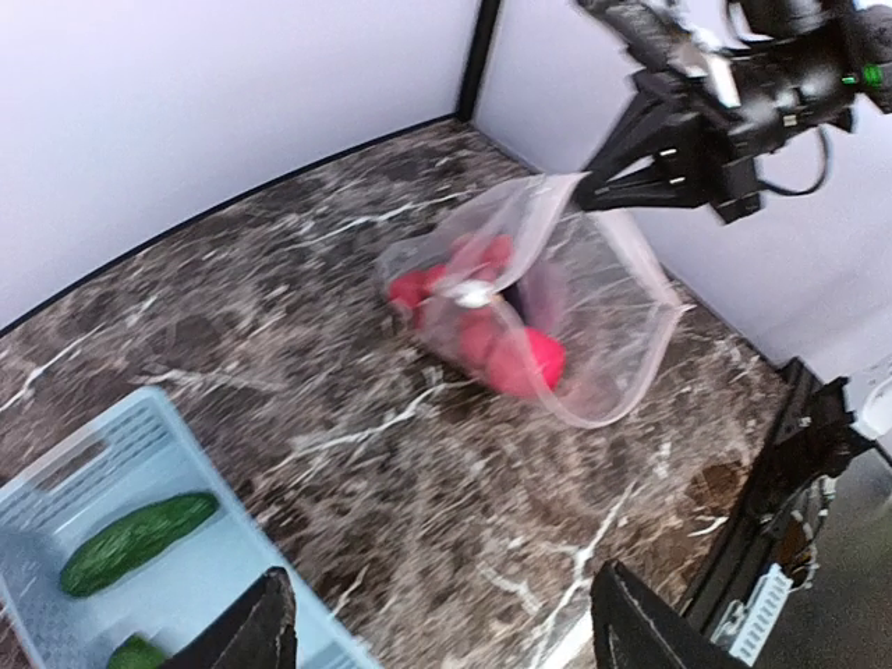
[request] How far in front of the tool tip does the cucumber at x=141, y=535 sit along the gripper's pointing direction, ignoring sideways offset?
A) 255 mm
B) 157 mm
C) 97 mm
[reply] B)
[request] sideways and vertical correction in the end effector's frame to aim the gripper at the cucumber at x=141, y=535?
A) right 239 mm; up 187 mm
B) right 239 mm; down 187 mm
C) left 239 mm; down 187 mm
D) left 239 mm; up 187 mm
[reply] C)
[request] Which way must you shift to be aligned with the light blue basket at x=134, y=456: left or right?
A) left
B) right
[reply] A)
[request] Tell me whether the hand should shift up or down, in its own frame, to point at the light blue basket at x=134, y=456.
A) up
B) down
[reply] B)
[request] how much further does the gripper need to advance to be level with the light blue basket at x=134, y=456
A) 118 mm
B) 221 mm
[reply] B)
